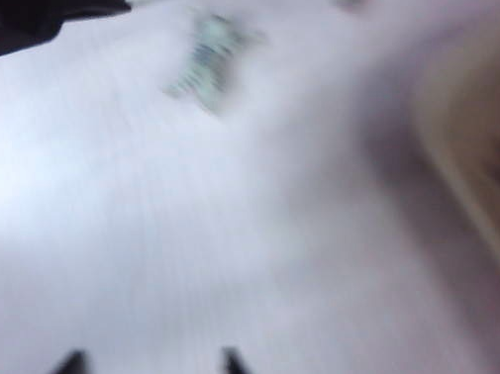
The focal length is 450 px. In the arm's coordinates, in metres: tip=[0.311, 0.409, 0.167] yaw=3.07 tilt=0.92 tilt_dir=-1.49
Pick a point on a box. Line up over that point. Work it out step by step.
Box: at (461, 150)
Going straight down, the gripper lands at: (234, 350)
Gap right in the picture ≈ 0.110 m
Gap up in the picture ≈ 0.092 m
Picture right, in the arm's axes = (cos(yaw), sin(yaw)) = (cos(3.07), sin(3.07)) = (-0.997, 0.072)
Picture up, in the arm's axes = (-sin(yaw), cos(yaw)) = (-0.072, -0.997)
Move = gap right × picture right + gap up × picture up = 0.110 × (-0.997, 0.072) + 0.092 × (-0.072, -0.997) = (-0.116, -0.084) m
Target = tip + move = (0.311, 0.409) + (-0.116, -0.084) = (0.195, 0.325) m
Length of the move = √((-0.116)² + (-0.084)²) = 0.143 m
Lined up before moving (within 0.02 m)? 0.143 ≥ 0.02, so no
